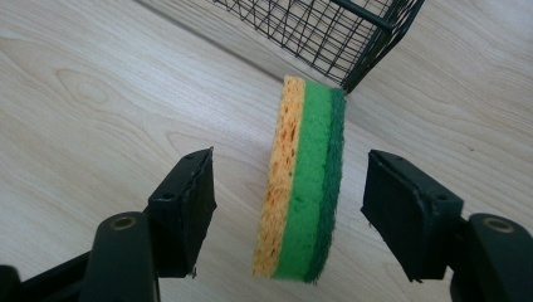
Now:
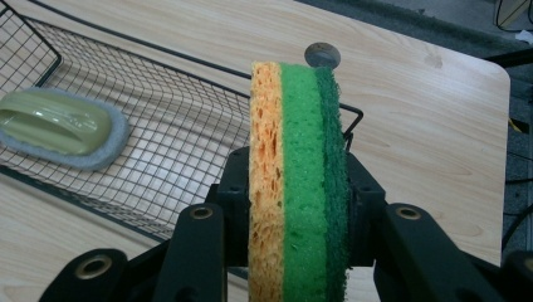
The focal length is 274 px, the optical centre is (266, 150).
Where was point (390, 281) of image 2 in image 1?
on the gripper
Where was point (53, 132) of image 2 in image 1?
out of view
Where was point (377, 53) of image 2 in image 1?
out of view
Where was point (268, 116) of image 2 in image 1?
moved
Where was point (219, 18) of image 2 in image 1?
out of view
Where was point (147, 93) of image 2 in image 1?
out of view
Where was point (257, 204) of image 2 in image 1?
moved
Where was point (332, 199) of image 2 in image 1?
on the gripper
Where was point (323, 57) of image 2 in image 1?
out of view
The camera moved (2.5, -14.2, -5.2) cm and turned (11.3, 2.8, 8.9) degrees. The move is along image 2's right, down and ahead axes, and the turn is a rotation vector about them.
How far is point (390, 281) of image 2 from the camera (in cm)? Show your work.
Same point in image 1: it moves with the camera, so can't triangulate
Estimated depth ~ 6.8 cm
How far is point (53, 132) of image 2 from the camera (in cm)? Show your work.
Same point in image 1: out of view, so can't triangulate
Estimated depth ~ 28.0 cm
